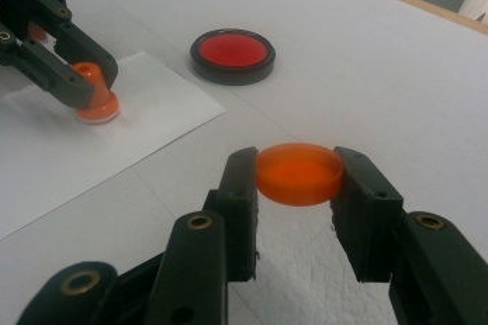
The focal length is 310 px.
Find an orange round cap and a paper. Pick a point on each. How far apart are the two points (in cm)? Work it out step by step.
Orange round cap: at (101, 110), depth ~ 18.9 cm
Paper: at (44, 156), depth ~ 17.3 cm
Gap across the image ~ 3.8 cm
Depth gap = 18.9 - 17.3 = 1.6 cm
Distance = sqrt(gap across the image**2 + depth gap**2) = sqrt(3.8**2 + 1.6**2) = 4.1 cm
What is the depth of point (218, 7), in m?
0.33
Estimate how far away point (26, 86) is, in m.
0.21
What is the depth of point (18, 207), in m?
0.15
